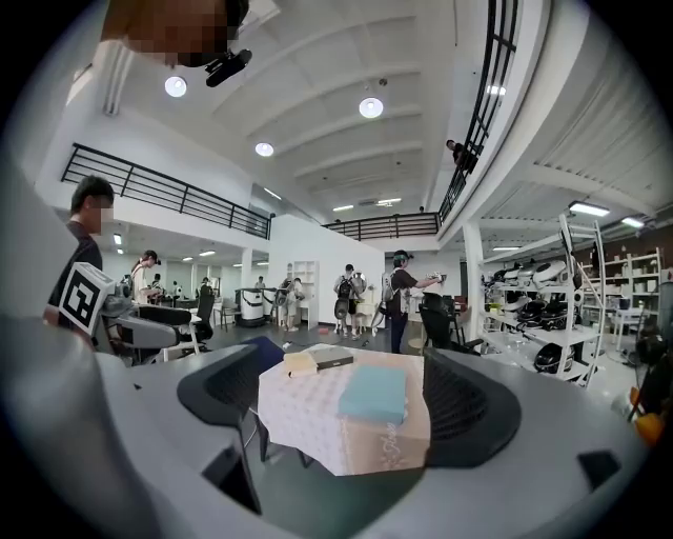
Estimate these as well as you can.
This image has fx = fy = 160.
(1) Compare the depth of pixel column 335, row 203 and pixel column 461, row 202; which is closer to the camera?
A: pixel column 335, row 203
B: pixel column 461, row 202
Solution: B
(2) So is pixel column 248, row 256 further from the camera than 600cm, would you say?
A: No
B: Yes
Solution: A
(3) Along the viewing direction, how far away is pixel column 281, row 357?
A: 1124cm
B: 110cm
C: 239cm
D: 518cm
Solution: B
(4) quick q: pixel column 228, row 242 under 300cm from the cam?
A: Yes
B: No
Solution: B
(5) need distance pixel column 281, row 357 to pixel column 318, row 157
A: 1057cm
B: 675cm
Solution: B
